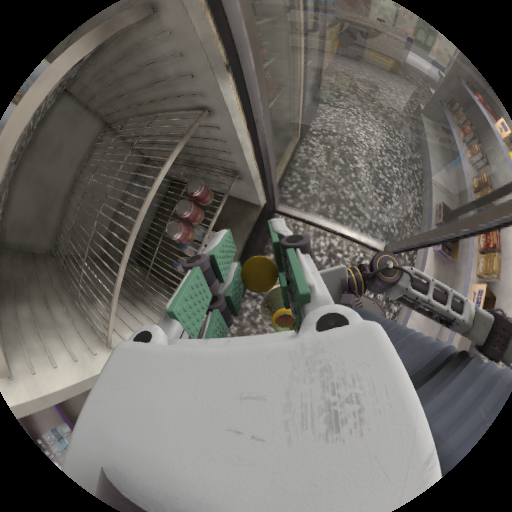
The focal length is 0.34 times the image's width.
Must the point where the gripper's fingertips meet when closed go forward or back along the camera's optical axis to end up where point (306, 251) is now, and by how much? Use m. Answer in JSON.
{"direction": "back", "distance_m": 0.047}

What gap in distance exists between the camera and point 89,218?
560 millimetres

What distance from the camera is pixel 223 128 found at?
14.69 inches

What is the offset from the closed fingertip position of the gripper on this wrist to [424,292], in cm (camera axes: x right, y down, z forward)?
(33.0, 6.6, 9.3)

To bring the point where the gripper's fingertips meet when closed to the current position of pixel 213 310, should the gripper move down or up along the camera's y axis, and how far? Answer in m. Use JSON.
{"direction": "down", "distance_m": 0.027}

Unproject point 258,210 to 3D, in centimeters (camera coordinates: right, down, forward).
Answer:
(1.3, -24.3, 91.3)

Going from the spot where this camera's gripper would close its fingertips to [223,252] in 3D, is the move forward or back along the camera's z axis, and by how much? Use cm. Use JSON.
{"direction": "back", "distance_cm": 1.8}

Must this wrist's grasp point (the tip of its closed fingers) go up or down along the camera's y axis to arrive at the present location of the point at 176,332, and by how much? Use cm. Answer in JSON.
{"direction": "down", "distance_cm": 2.3}

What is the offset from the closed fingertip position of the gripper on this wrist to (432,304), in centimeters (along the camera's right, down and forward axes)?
(33.5, 8.6, 7.1)

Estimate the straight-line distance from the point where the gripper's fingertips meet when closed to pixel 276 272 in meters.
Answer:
0.021

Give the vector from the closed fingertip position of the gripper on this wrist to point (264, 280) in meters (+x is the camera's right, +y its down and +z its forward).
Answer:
(0.008, 0.014, 0.010)

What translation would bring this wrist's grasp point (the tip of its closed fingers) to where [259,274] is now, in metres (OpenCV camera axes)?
(0.004, 0.009, 0.011)

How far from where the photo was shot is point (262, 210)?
3.084 feet

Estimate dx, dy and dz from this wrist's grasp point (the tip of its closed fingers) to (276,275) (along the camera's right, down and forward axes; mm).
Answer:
(17, 10, 9)

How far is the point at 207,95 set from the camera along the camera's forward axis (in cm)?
25.7

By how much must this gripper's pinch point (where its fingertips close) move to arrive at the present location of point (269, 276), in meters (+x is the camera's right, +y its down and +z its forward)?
(0.012, 0.011, 0.010)

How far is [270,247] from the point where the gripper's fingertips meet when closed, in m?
1.135

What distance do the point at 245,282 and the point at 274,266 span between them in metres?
0.027

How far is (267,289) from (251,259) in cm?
2.8
